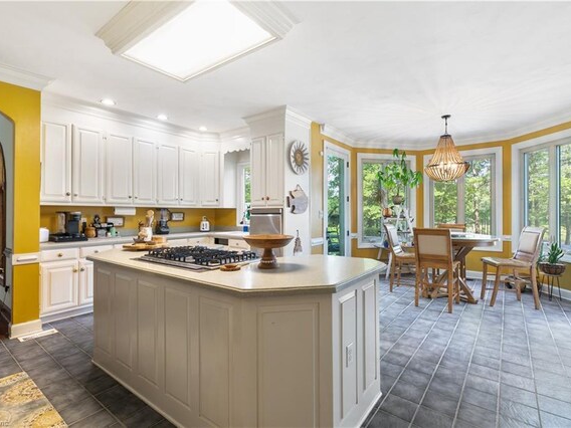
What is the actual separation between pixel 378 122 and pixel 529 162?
2.70 meters

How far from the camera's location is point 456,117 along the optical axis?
166 inches

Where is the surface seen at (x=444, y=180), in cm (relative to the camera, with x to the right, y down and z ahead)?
(226, -47, 419)

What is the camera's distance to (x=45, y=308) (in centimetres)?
338

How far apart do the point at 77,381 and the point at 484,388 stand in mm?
2911

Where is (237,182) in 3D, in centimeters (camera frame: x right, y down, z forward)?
(-88, -59, 564)

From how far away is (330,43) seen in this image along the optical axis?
7.92ft

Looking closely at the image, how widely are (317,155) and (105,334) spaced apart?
3.41 metres

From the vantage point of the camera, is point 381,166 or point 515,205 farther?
point 381,166

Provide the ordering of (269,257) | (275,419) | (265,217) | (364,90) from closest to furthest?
1. (275,419)
2. (269,257)
3. (364,90)
4. (265,217)

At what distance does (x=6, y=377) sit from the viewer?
2322mm

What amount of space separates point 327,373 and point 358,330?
1.14ft

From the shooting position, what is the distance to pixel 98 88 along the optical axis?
11.1ft

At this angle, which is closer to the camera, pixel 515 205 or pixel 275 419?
pixel 275 419

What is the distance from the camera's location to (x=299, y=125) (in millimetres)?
4187

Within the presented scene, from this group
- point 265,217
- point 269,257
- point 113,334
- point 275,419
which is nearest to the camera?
point 275,419

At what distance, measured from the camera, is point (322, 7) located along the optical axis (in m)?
1.99

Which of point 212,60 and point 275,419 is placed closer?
point 275,419

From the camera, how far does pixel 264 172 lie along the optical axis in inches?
164

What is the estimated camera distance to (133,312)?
6.93 ft

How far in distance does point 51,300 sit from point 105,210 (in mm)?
1379

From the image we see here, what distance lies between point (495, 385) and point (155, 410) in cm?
231

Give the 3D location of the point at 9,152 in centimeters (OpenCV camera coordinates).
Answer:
(-287, -64, 325)
